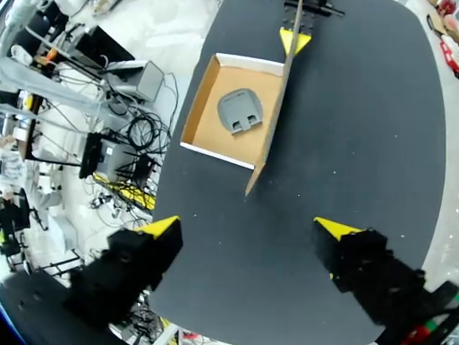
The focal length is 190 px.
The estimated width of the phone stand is 8.1 cm.
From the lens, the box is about 34.9 cm away.
